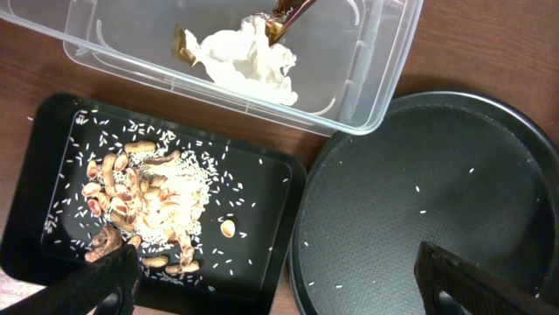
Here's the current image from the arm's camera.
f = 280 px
range to the point at (301, 272): 13.2 inches.
the point at (433, 166) distance from lens: 13.6 inches.
estimated depth of the point at (488, 188): 13.9 inches.
